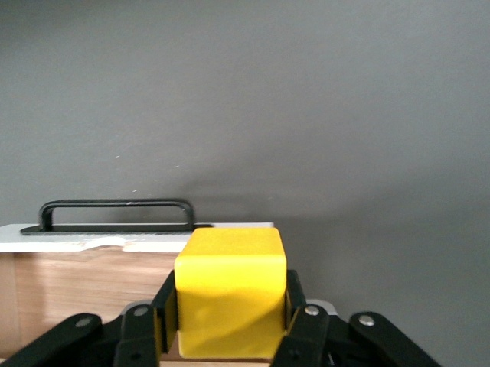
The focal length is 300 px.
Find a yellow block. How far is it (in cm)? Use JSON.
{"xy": [230, 269], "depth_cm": 12.7}
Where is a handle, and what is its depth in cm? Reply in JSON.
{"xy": [47, 210], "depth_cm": 30.4}
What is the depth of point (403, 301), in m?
0.460
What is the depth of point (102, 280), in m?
0.336
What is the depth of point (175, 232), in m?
0.290
